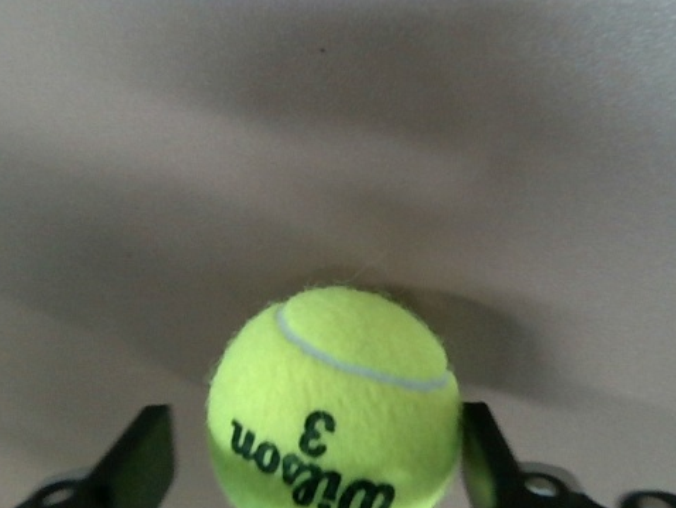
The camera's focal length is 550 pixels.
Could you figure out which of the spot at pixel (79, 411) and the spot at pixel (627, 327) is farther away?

The spot at pixel (79, 411) is deeper.

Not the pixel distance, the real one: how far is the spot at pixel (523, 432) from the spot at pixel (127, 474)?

Best guess: 117 mm.

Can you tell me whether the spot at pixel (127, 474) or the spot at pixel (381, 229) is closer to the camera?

The spot at pixel (127, 474).

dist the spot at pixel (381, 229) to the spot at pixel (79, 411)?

About 146 mm, straight-line.

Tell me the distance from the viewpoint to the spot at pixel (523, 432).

174 mm or so.

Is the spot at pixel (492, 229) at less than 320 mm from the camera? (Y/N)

Y

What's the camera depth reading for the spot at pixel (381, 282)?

That's 166 mm.

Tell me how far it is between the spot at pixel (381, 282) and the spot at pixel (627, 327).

Estimated: 71 mm.

